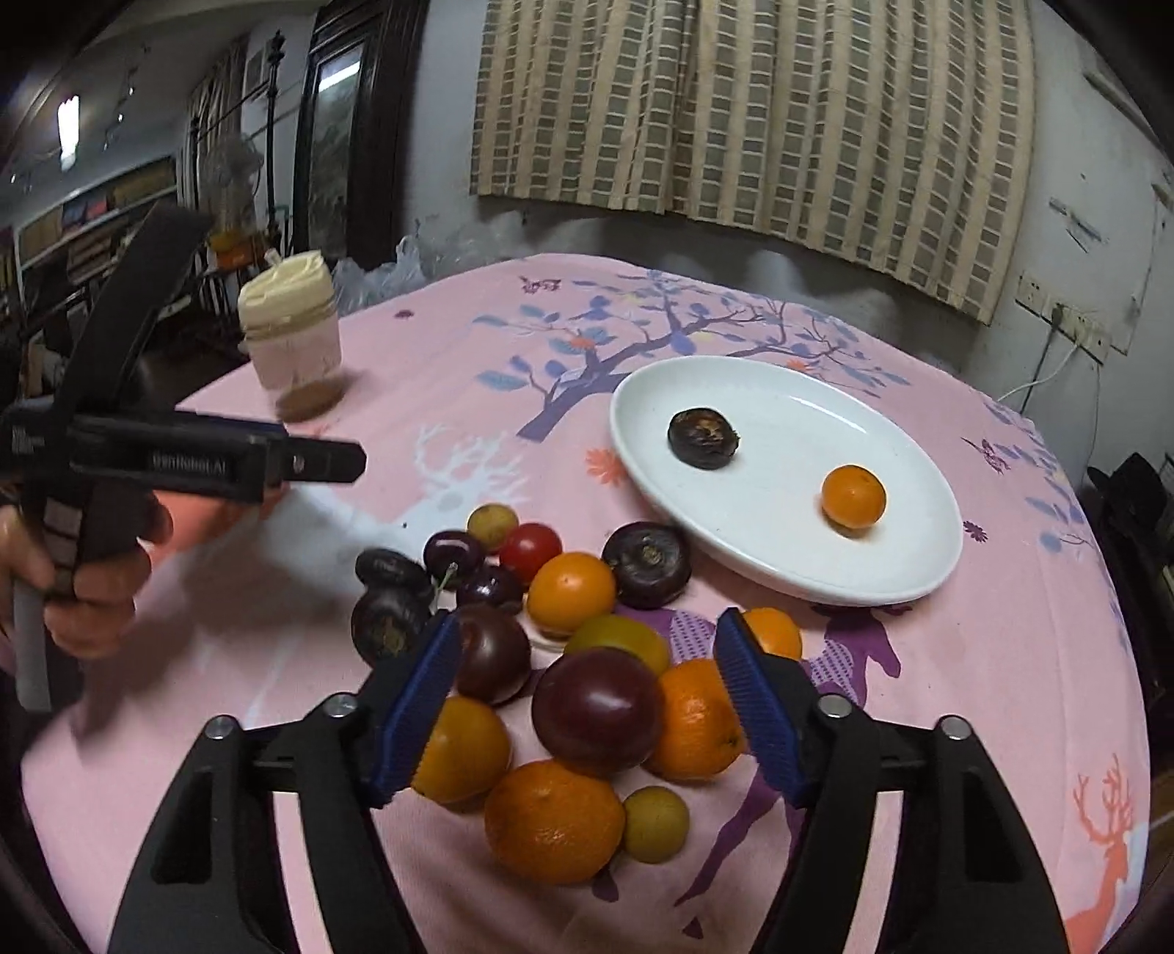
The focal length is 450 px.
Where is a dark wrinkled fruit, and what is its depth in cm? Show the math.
Position in the image: (646, 555)
Opposite edges: (635, 522), (666, 604)
Span in pixels = √((666 - 635)² + (604 - 522)²) = 88 px
Actual span ≈ 4.2 cm
Distance = focal length · actual span / span in pixels = 450 · 4.2 / 88 = 21.5 cm
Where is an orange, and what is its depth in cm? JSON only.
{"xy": [552, 823], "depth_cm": 10.6}
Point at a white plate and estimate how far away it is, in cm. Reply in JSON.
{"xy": [756, 514], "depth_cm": 25.5}
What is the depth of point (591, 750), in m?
0.115
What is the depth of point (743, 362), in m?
0.364
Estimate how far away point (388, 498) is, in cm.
24.9
